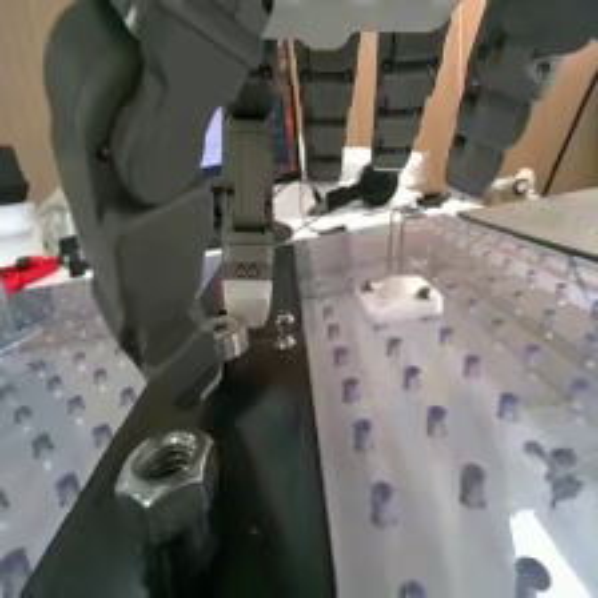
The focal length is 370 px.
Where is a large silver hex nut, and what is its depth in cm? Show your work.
Position in the image: (166, 487)
Edges: (116, 488), (214, 488)
Size in pixels = 214 − 116 = 98 px
Real size ≈ 1.9 cm
Distance from the camera = focal length × real size / size in pixels = 370 × 1.9 / 98 = 7.2 cm
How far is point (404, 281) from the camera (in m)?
0.208
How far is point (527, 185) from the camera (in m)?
2.362
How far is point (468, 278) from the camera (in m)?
0.225
